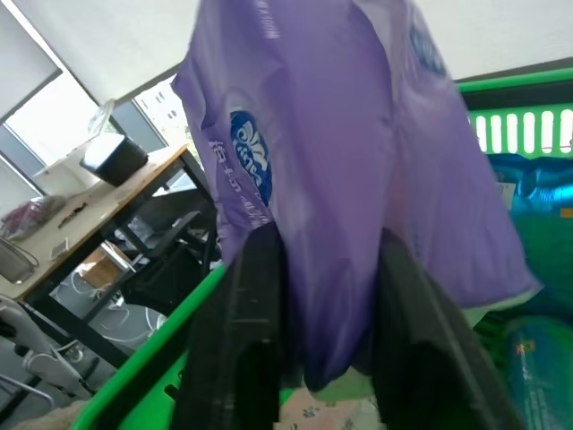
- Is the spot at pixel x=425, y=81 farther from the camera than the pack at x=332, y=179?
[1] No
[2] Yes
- 2
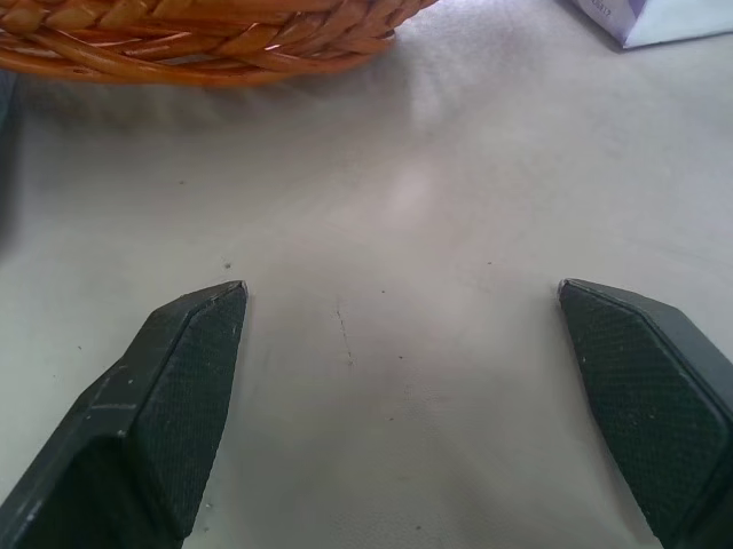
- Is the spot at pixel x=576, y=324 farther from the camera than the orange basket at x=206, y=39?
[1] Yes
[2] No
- 2
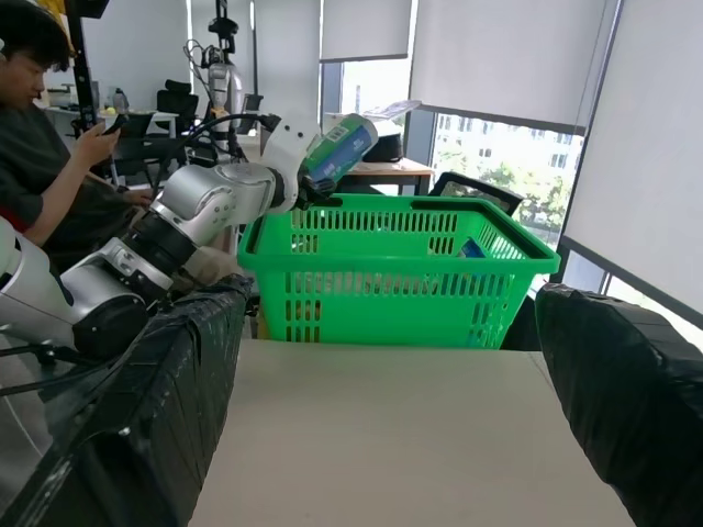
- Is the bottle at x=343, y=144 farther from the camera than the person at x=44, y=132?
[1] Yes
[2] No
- 2
